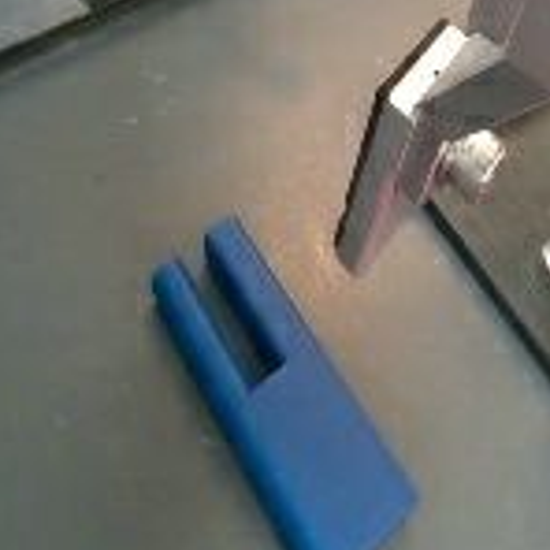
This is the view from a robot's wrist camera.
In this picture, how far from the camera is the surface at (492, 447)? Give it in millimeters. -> 217 mm
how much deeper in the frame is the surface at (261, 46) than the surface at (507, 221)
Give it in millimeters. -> 41 mm
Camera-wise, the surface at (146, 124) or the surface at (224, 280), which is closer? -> The surface at (224, 280)
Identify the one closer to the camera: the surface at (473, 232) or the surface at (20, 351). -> The surface at (20, 351)
